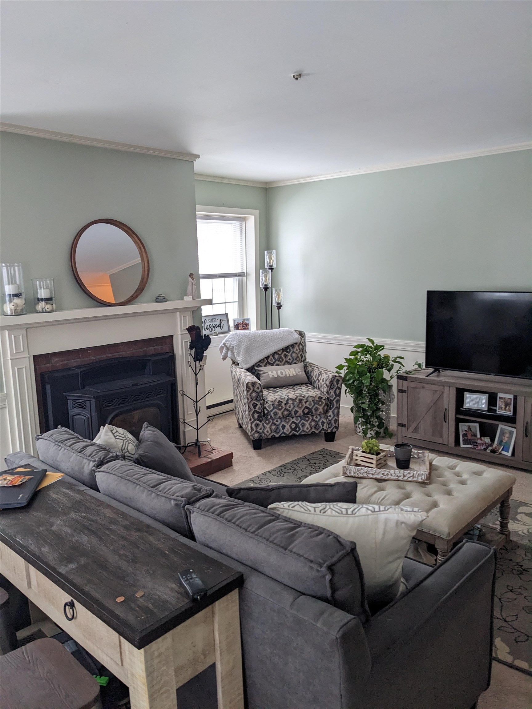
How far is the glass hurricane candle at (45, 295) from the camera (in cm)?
352.6
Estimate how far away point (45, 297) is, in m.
3.465
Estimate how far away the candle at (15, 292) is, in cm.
338.5
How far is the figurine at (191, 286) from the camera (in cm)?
442.4
